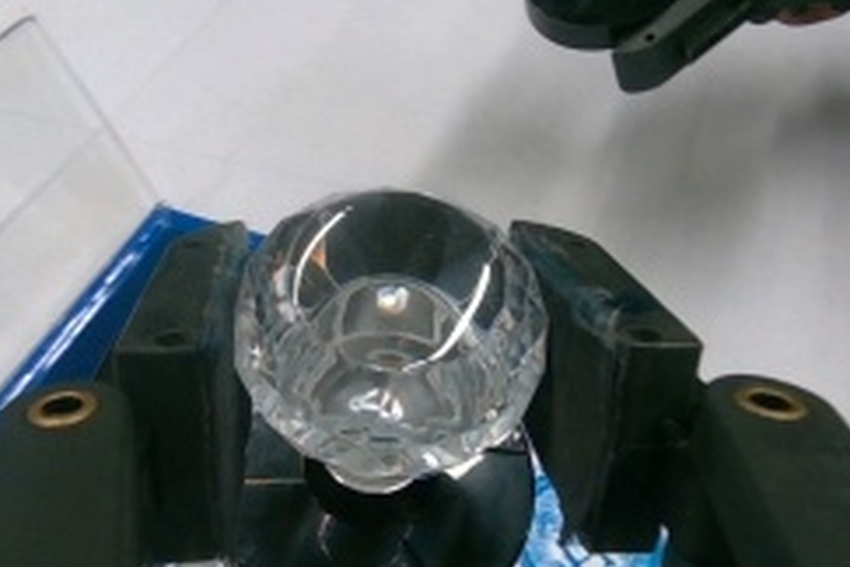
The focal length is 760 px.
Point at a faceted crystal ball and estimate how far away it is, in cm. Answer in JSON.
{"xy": [386, 306], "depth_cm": 9.5}
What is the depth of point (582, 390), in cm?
8.9
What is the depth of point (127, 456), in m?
0.070
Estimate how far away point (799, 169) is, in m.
0.326
